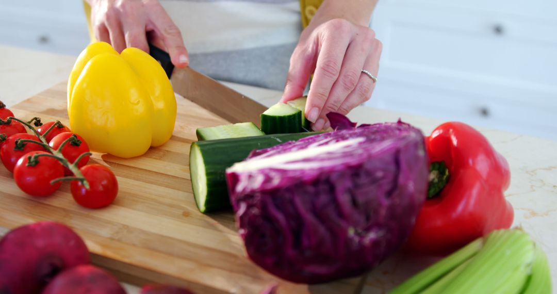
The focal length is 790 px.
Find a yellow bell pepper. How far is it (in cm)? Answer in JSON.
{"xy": [119, 100], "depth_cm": 64.4}
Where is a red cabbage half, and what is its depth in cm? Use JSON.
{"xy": [329, 200], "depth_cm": 47.4}
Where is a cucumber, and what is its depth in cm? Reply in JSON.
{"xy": [222, 160], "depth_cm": 58.5}
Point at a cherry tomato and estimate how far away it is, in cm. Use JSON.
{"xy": [37, 174], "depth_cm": 58.5}
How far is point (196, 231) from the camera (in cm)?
57.5
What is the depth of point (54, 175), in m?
0.595
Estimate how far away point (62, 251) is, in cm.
49.2
